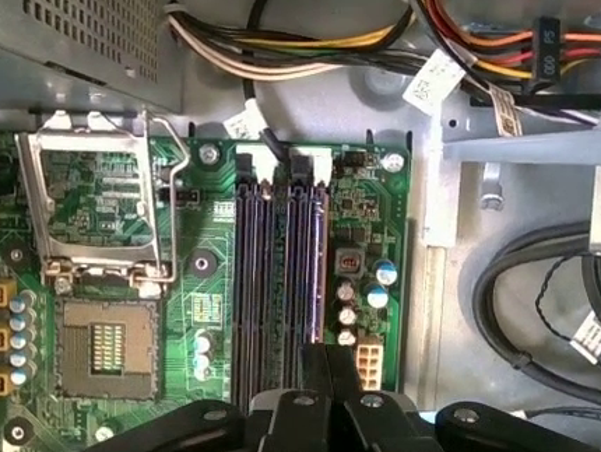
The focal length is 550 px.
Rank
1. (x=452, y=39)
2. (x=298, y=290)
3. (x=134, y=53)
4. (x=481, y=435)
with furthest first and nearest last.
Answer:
(x=298, y=290) → (x=452, y=39) → (x=134, y=53) → (x=481, y=435)

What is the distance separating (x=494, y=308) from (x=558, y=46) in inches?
4.35

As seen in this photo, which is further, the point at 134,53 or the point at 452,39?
the point at 452,39

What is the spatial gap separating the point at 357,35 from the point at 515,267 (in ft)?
0.387

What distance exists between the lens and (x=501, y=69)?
185 millimetres

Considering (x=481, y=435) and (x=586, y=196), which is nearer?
(x=481, y=435)

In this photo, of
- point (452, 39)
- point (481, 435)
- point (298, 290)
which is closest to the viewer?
point (481, 435)

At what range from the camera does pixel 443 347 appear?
241mm

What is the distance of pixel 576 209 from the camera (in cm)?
23.1

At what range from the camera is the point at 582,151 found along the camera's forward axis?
0.369 feet

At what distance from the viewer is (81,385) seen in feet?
0.732

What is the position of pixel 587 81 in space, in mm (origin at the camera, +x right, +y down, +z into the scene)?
(114, -57, 219)

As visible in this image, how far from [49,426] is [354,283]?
0.139 m

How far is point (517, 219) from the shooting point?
23.4cm

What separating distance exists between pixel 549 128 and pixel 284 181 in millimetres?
106

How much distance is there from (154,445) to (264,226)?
0.123 m

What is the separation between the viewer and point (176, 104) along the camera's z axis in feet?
0.691

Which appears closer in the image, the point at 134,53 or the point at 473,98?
the point at 134,53

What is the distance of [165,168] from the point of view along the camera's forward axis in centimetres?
20.5

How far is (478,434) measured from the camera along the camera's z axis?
0.349 ft

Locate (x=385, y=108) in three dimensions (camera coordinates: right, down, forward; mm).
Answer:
(34, -48, 224)

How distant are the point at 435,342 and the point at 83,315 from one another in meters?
0.147

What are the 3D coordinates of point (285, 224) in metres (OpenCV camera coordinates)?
(-0.006, -0.001, 0.215)
